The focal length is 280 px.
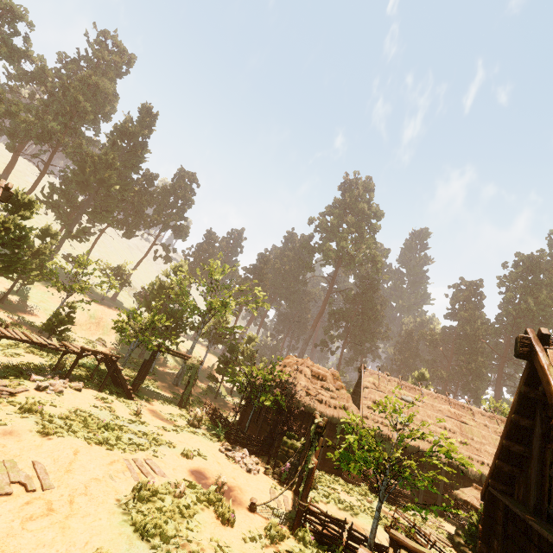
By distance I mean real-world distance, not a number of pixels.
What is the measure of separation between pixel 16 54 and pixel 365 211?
2380 inches

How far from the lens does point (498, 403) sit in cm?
2762

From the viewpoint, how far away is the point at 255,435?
19391mm

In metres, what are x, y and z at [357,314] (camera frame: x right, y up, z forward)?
(17.11, -8.14, 58.56)

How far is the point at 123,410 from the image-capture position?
14.9m

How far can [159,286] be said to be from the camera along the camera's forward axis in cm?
3816

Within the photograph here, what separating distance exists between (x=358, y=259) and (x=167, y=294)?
35.5 meters

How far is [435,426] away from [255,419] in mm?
13902

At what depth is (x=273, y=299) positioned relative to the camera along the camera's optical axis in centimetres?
6850

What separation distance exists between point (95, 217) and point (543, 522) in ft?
173

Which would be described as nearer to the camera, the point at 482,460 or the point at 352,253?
the point at 482,460

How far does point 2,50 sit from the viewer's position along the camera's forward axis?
32.0 metres

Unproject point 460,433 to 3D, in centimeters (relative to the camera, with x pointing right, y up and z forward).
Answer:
(1408, -1197, 2111)

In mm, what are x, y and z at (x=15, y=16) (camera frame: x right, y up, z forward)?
(-31475, 31371, 33406)

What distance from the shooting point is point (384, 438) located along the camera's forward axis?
65.8 feet

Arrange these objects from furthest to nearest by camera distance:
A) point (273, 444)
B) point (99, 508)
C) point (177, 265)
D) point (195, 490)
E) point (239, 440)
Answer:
point (177, 265)
point (239, 440)
point (273, 444)
point (195, 490)
point (99, 508)

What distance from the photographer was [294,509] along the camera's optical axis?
11.3m

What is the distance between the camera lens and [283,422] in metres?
15.6

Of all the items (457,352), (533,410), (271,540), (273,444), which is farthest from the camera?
(457,352)

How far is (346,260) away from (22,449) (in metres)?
52.2

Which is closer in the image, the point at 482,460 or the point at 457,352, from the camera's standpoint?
the point at 482,460

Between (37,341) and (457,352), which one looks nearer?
(37,341)

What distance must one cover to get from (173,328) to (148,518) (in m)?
24.6
